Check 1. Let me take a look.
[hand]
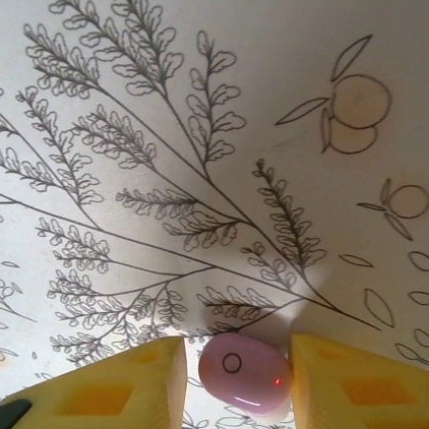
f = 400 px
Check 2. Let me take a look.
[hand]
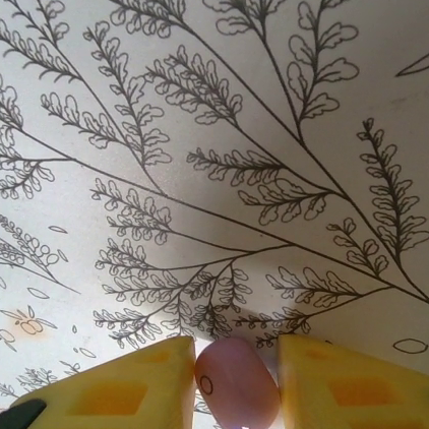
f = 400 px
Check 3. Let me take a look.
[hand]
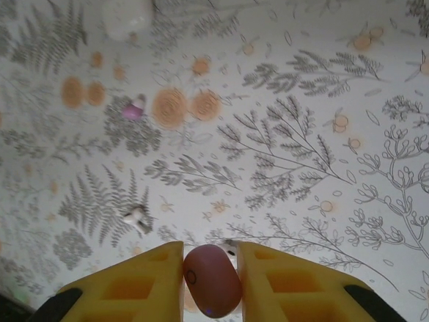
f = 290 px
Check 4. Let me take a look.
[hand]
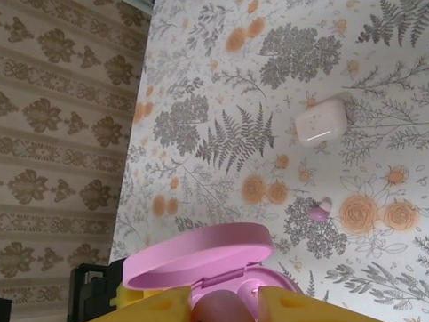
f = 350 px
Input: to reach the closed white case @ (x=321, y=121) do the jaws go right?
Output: yes
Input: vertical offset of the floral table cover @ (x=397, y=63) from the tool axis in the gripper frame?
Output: up by 2.1 centimetres
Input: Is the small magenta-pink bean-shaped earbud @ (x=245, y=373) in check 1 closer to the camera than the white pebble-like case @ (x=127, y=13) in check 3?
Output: yes
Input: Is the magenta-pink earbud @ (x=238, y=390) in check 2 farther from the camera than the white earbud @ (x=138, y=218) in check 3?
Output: no
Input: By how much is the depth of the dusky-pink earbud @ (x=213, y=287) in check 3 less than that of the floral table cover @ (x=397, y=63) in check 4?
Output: 27.0 centimetres
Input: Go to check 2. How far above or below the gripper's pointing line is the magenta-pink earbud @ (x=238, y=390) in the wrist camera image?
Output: down by 0.2 centimetres
